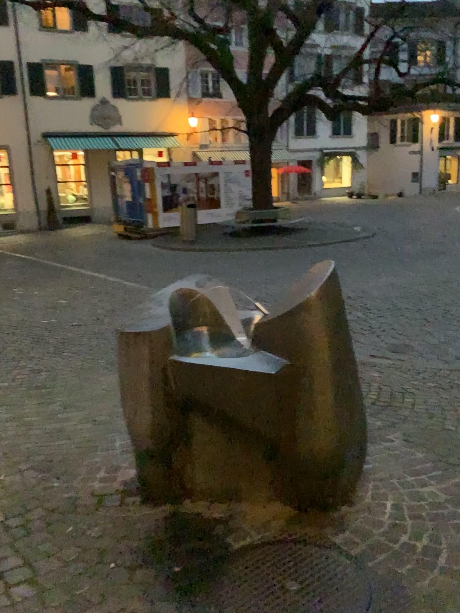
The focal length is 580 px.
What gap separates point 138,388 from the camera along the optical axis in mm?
2734

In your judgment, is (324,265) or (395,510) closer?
(324,265)

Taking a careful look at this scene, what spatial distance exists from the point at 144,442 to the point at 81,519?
1.45 feet

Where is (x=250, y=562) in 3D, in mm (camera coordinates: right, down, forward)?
(87, 1064, 2403)

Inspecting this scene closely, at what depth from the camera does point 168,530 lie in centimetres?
264

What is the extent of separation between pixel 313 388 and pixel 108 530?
44.4 inches

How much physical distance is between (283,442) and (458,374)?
2.82 metres

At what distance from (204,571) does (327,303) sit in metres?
1.24

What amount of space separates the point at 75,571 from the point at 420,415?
259 cm

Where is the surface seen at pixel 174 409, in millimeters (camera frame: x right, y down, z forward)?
(-268, 499, 2790)

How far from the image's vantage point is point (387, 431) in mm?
3721

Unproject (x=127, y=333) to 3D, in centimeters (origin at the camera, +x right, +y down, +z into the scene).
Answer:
(-48, 13, 273)

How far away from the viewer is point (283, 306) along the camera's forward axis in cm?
268

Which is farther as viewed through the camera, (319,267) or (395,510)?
(395,510)

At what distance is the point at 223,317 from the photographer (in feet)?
10.3

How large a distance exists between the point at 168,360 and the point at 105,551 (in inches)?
33.7

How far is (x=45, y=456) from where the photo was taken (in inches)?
135

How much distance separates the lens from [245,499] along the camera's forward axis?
9.30 feet

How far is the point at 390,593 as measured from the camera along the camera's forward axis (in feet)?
7.16

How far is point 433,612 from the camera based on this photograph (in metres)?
2.08
